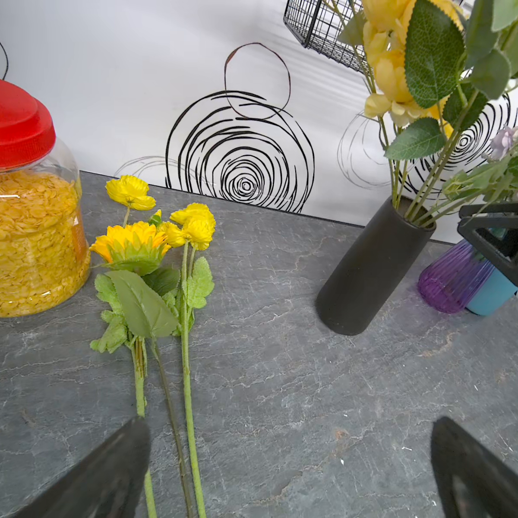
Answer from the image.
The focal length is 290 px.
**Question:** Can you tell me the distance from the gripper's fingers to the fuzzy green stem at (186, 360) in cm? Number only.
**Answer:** 29.5

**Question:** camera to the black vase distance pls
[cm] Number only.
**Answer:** 38.1

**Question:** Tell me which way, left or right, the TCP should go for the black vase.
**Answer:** right

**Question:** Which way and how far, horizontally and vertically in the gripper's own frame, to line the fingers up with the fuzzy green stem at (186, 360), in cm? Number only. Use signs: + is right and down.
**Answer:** (-12.8, 17.2)

